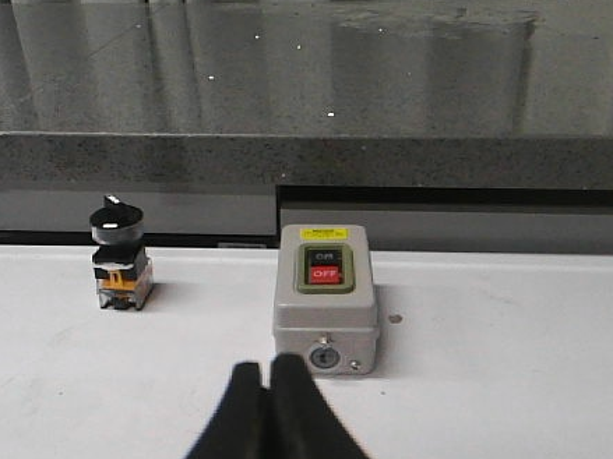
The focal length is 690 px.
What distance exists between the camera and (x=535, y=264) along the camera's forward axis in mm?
518

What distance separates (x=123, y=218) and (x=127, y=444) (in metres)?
0.149

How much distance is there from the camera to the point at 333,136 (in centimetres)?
48.9

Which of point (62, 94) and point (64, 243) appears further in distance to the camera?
point (62, 94)

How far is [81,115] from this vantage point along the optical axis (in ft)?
1.759

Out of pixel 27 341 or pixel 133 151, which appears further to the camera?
pixel 133 151

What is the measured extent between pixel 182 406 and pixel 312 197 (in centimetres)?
20.7

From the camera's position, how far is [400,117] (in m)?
0.526

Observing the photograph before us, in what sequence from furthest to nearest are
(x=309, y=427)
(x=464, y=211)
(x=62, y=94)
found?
(x=62, y=94), (x=464, y=211), (x=309, y=427)

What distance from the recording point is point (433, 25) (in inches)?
33.99

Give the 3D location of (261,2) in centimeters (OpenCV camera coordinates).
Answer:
(-7.1, -35.9, 108.4)

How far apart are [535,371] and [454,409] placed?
2.40 inches

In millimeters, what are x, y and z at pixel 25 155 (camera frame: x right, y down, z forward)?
(-209, -55, 501)

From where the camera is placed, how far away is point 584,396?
1.279 feet

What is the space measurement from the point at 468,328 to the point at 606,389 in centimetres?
8.4

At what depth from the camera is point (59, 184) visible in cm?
51.4

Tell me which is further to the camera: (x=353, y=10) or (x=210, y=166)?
(x=353, y=10)

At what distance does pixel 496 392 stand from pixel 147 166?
284mm

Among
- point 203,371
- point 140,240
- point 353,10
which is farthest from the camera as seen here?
point 353,10

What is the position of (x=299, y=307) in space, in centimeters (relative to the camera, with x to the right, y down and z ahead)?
(-0.4, 4.3, 37.9)

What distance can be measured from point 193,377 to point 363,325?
0.343 feet

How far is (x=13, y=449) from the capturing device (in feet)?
1.140

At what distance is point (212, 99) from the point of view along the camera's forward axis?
22.54 inches
